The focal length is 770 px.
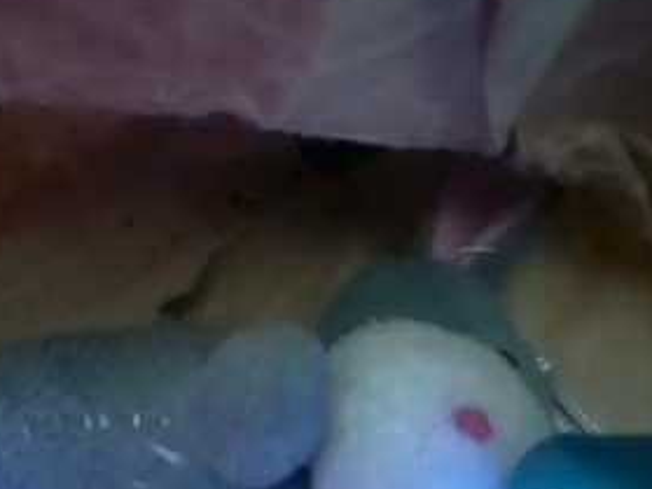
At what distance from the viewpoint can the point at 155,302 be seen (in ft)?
0.368

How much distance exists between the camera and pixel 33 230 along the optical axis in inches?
4.23

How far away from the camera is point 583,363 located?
4.63 inches

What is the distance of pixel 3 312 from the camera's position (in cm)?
10.5

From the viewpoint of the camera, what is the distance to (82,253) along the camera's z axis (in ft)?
0.363

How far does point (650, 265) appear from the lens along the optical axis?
0.389ft

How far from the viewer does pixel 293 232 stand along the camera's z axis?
0.118 meters
